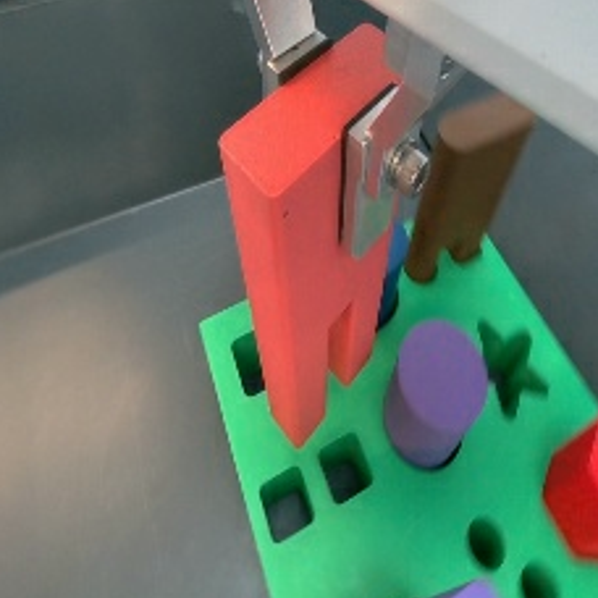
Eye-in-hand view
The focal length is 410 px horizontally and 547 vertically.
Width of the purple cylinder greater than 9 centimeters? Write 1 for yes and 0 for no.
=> 0
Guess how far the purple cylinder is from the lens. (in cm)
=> 22.0 centimeters.
